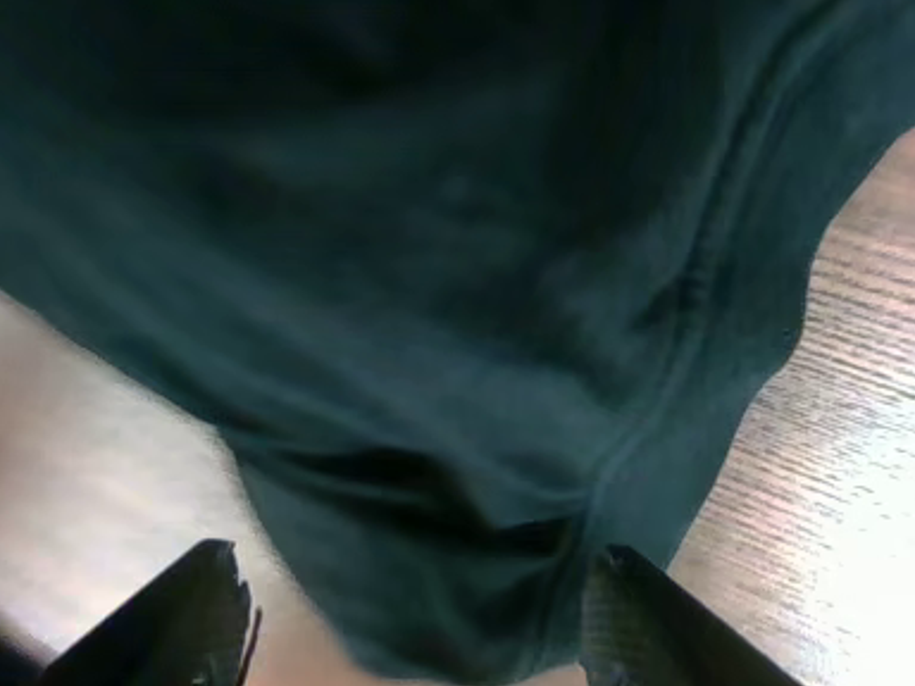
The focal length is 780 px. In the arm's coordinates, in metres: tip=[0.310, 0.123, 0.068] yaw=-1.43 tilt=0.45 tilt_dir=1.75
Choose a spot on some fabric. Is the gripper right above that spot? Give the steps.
Fabric: pixel (422, 136)
Where the gripper would land: (553, 361)
Offset right in the image ≈ -0.029 m
Offset up in the image ≈ 0.038 m
Image right, in the arm's axes = (cos(yaw), sin(yaw)) = (cos(-1.43), sin(-1.43)) = (0.140, -0.990)
Image up, in the arm's axes = (-sin(yaw), cos(yaw)) = (0.990, 0.140)
Move = offset right × image right + offset up × image up = -0.029 × (0.140, -0.990) + 0.038 × (0.990, 0.140) = (0.034, 0.034) m
New position = tip + move = (0.310, 0.123) + (0.034, 0.034) = (0.344, 0.157) m
Length of the move = √(0.034² + 0.034²) = 0.048 m
Lined up (within 0.02 m)? 0.048 ≥ 0.02, so no
